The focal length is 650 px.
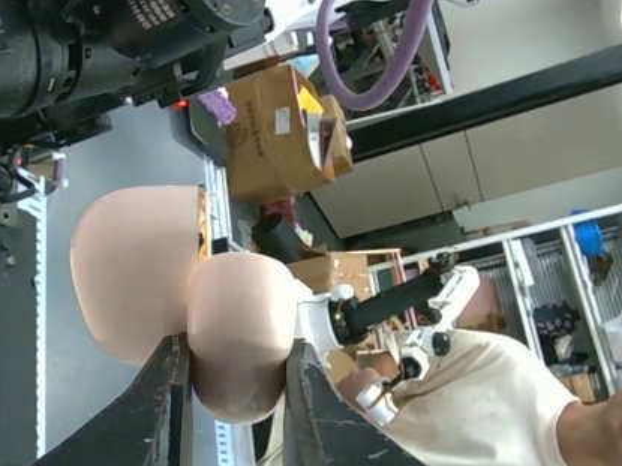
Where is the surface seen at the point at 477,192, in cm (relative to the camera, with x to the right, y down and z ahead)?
(120.5, -28.9, 496.3)

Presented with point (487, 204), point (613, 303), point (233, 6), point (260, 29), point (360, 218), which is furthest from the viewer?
point (360, 218)

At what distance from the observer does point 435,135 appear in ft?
15.413

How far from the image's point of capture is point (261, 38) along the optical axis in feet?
1.187

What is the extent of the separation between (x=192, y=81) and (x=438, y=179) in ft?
15.526

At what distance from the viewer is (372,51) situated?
6583mm

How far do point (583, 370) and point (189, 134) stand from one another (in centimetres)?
325.8

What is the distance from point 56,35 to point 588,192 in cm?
476.6

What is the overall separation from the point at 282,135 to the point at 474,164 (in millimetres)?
1855

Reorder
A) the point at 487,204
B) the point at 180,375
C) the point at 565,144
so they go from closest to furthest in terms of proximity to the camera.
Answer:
the point at 180,375 → the point at 565,144 → the point at 487,204

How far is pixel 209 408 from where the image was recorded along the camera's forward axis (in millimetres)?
130

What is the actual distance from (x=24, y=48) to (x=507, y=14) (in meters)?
6.015

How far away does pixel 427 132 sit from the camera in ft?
15.409

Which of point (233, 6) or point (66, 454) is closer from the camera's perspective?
point (66, 454)

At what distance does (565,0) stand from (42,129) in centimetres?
587.5

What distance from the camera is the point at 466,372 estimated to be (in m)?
1.171

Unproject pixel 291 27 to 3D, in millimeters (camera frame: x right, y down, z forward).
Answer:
(-14, -134, 433)

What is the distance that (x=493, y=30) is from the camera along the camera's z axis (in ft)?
18.904

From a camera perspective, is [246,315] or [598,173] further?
[598,173]

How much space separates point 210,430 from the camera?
2.746ft

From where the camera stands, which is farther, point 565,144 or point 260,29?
point 565,144

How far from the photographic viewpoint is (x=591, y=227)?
152.27 inches

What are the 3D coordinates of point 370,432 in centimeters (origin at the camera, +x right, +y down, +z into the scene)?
(0.8, 2.9, 9.3)
